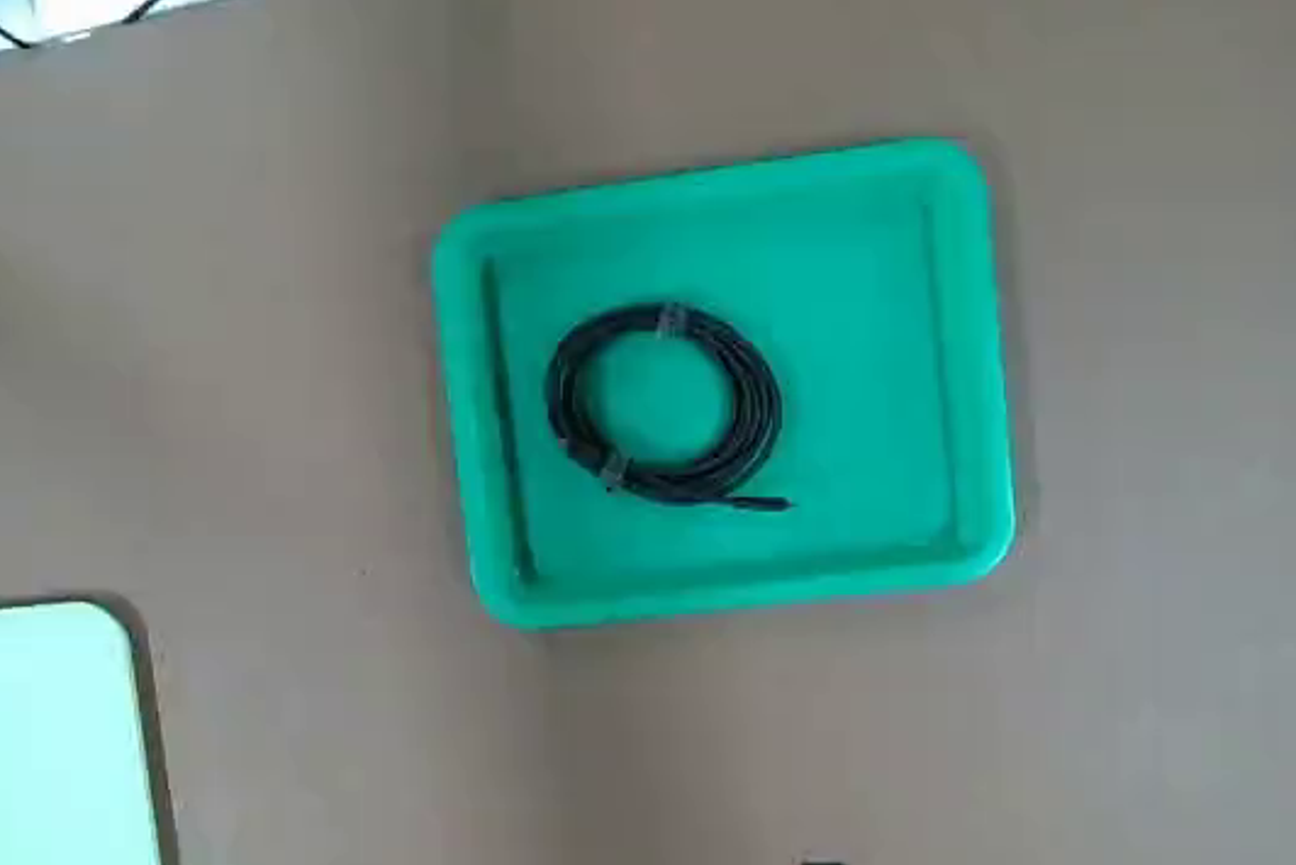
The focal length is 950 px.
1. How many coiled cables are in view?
One
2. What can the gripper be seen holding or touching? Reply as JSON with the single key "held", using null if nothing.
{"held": null}
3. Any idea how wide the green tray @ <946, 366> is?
13.5 inches
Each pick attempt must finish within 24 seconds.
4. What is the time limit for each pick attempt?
24 seconds
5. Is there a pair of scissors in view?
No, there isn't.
